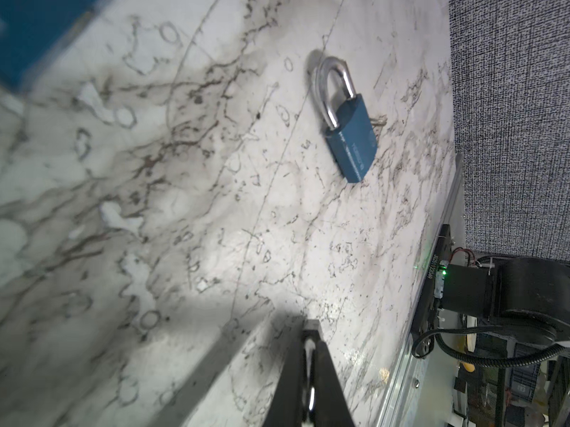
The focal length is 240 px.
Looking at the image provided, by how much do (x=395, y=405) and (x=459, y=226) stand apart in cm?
39.5

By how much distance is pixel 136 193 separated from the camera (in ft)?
0.241

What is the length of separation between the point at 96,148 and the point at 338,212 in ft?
0.392

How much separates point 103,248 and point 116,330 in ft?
0.073

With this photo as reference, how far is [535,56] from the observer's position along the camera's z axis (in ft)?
1.157

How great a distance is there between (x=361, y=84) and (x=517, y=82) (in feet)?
1.406

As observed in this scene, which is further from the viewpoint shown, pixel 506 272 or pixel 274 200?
pixel 506 272

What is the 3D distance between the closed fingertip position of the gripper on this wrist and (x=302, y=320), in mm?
37

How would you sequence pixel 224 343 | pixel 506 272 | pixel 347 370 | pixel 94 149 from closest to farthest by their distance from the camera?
1. pixel 94 149
2. pixel 224 343
3. pixel 347 370
4. pixel 506 272

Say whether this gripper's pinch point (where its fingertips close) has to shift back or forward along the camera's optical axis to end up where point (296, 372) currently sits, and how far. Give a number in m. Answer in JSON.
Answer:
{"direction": "back", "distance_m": 0.018}

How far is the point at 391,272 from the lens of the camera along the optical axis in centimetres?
22.2

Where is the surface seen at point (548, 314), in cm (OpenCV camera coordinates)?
(26.7, 9.6, 21.6)

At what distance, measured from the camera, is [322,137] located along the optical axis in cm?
13.5

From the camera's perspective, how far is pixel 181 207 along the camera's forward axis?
3.23 inches

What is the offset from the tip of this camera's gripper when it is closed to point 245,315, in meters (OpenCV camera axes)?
(-0.024, -0.013, 0.010)

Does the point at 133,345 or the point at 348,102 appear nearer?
the point at 133,345

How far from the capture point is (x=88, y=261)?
0.067m

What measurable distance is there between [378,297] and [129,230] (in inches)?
7.54

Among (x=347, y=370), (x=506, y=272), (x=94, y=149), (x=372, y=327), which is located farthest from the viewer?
(x=506, y=272)

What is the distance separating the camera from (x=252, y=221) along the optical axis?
0.338 feet

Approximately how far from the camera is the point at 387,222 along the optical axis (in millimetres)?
209

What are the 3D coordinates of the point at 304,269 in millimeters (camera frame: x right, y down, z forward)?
(11, 29, 129)

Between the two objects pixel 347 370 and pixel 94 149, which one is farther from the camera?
pixel 347 370

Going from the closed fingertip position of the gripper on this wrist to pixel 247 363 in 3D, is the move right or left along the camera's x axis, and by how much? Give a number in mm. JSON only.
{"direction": "left", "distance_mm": 24}

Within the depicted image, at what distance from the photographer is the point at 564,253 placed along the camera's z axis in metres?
0.475

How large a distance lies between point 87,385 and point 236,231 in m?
0.057

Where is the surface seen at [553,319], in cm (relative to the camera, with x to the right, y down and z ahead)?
(27.2, 10.0, 21.5)
